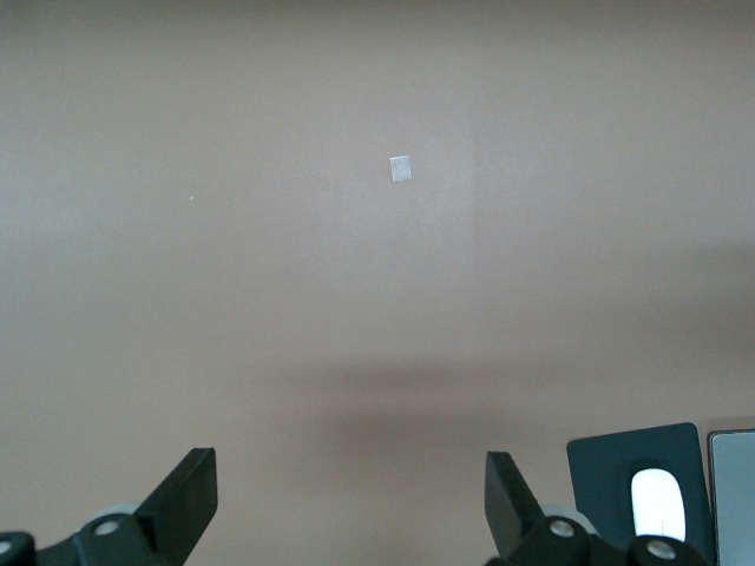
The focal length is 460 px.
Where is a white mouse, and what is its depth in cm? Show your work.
Location: (656, 494)
Endpoints: (632, 504), (683, 504)
Apparent size = 683 − 632 = 51 px
Physical size ≈ 6.0 cm
Depth = focal length × physical size ÷ apparent size = 460 × 6.0 ÷ 51 = 54.1 cm
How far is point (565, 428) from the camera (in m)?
0.582
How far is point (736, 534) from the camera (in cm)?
56.2
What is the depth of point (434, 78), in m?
0.565
